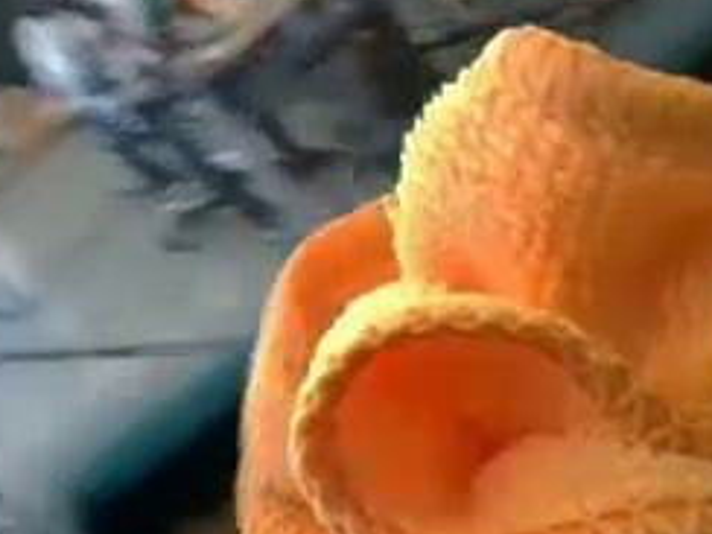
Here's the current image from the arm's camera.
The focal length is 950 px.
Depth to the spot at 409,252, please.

9.7 cm

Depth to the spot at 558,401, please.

8.5 cm

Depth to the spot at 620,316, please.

8.8 cm

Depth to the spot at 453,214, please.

9.3 cm

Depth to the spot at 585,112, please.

8.9 cm

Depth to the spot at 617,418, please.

8.2 cm

